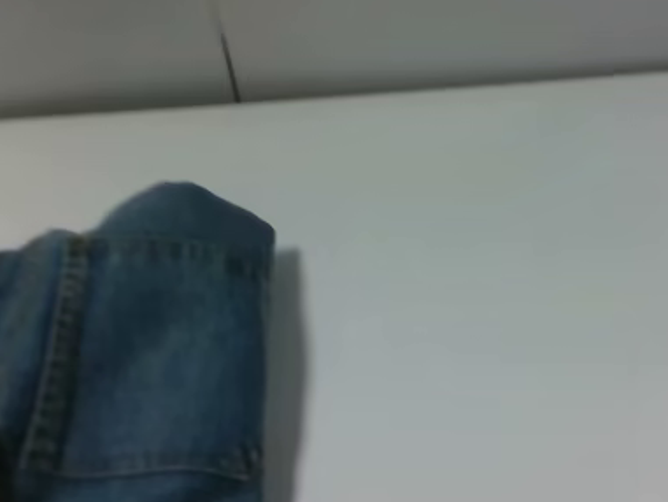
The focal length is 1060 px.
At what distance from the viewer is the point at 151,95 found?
0.705 metres

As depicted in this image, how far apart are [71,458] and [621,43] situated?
41.7 cm

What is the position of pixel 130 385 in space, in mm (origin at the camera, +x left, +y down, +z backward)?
(96, 64, -519)

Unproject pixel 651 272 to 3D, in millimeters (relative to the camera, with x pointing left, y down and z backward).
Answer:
(-175, 12, -582)

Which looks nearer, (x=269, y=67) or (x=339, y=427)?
(x=339, y=427)

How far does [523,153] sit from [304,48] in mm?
154

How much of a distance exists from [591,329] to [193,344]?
208 mm

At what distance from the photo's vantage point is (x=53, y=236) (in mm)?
557

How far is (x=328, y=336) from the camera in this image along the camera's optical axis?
0.574m

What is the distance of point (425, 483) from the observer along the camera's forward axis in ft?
1.688

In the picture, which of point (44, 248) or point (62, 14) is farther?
point (62, 14)

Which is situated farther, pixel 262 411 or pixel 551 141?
pixel 551 141

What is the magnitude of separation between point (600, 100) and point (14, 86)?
1.227ft

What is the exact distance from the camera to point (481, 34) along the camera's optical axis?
66.7 centimetres

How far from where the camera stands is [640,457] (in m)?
0.513

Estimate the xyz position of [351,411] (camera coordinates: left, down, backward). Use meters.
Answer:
(-0.009, 0.081, -0.543)

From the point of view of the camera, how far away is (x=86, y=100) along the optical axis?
708mm

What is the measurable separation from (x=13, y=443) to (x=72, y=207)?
0.619ft

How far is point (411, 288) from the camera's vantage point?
58.9 centimetres

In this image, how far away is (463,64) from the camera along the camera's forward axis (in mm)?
686

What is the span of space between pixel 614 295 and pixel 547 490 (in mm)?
123
